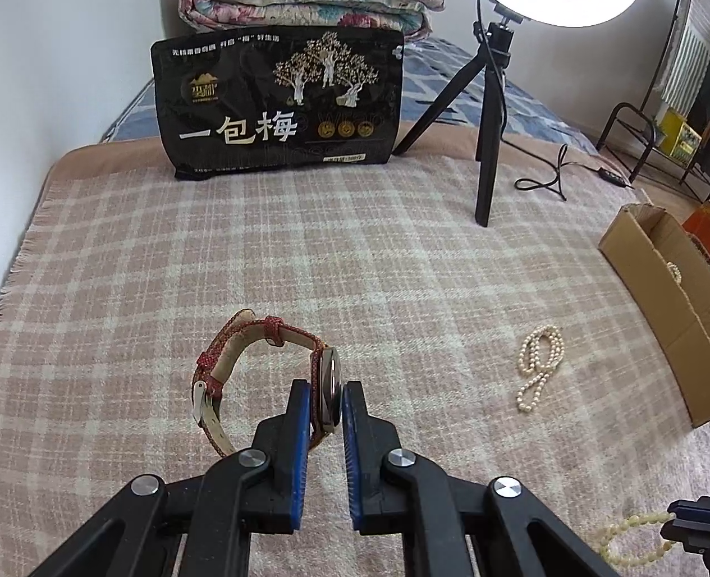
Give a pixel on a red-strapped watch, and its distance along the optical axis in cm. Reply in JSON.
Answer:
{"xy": [232, 364], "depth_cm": 12.5}

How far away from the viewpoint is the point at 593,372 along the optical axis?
232 millimetres

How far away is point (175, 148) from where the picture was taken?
0.279 metres

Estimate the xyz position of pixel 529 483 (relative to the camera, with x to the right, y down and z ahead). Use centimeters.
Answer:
(11.5, 12.1, 17.4)

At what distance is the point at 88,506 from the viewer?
0.121 metres

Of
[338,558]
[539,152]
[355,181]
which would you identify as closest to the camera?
[338,558]

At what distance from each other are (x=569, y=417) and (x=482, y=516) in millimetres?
198

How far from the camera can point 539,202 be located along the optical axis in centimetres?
37.2

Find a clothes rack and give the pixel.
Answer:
(686, 95)

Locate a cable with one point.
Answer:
(553, 184)

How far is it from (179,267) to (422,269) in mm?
189

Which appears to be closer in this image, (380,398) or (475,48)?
(380,398)

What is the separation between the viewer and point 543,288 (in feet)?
0.922

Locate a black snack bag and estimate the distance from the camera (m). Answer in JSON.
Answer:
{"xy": [279, 102], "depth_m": 0.284}

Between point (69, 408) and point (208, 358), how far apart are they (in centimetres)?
13.7

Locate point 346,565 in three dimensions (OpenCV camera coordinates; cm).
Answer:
(-0.1, 14.3, 13.7)

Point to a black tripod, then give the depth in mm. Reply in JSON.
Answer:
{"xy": [490, 134], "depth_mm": 297}

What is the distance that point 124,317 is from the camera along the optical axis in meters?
0.203

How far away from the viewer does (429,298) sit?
0.254 meters

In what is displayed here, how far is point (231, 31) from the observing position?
22.8 cm

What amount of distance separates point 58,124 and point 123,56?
0.942 ft

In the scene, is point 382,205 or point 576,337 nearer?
point 576,337
